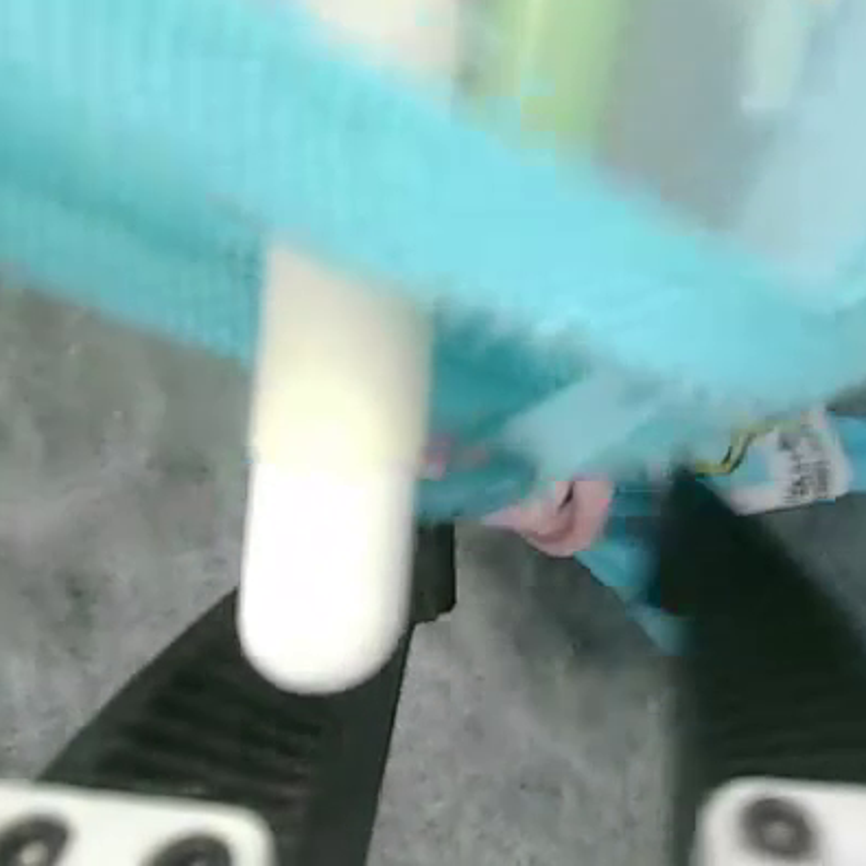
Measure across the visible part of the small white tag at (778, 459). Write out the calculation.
Physical size ≈ 1.1 cm
Opposite edges: (766, 435), (800, 503)
Size in the image = √((800 - 766)² + (503 - 435)²) = 76 px
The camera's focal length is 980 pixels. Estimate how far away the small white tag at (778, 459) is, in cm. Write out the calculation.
Depth = focal length · physical size / size in the image = 980 · 1.1 / 76 = 14.2 cm
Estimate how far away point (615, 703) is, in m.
0.148
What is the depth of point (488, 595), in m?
0.143
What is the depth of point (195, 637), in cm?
9.5
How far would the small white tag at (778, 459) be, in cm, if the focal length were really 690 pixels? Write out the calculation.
Depth = focal length · physical size / size in the image = 690 · 1.1 / 76 = 10.0 cm
